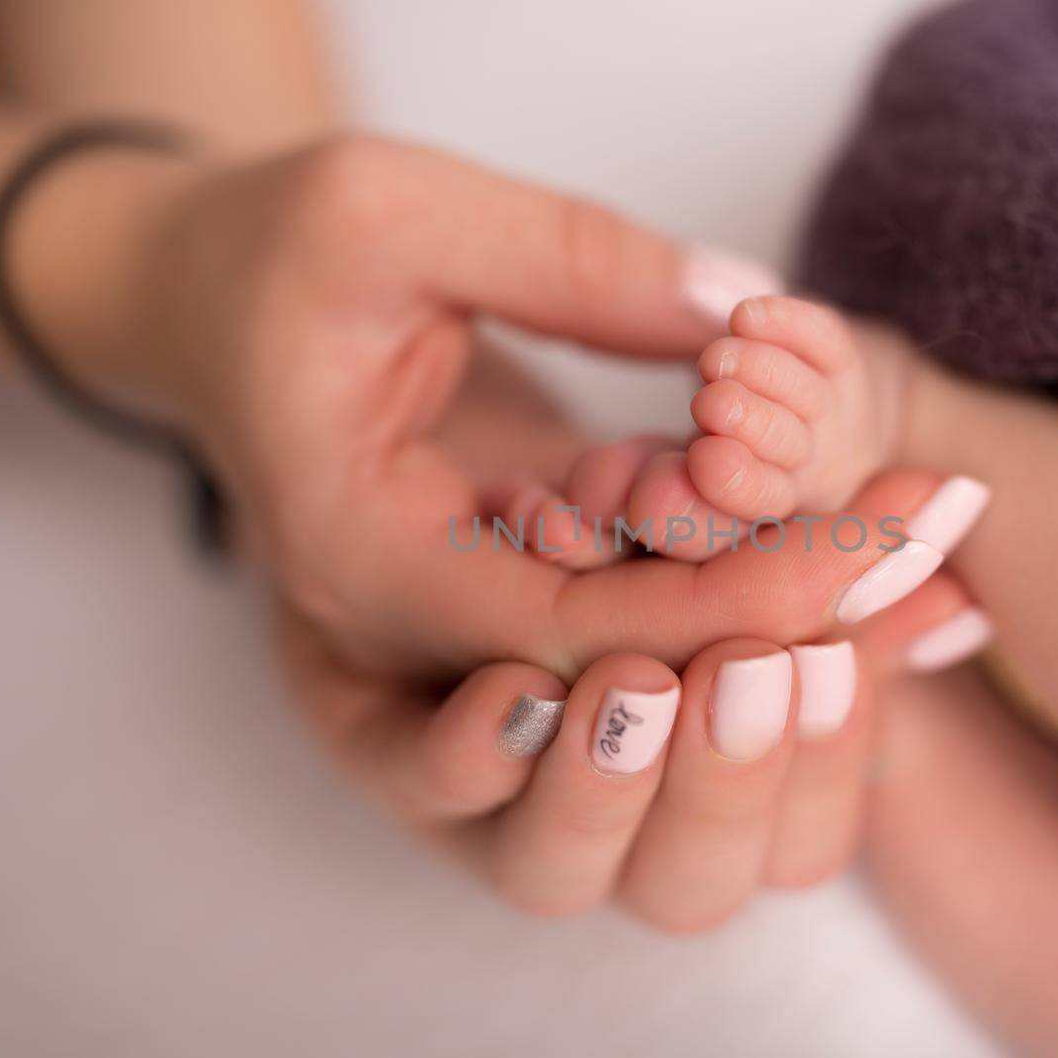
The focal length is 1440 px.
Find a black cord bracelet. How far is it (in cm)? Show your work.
Position in the image: (41, 353)
Edges: (31, 150), (205, 550)
Size in the image = √((205 − 31)² + (550 − 150)²) = 436 px
Real size ≈ 6.0 cm
Distance = focal length × real size / size in the image = 1440 × 6.0 / 436 = 19.8 cm
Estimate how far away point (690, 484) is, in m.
0.120
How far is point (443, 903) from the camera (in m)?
0.167
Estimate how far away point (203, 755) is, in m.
0.183
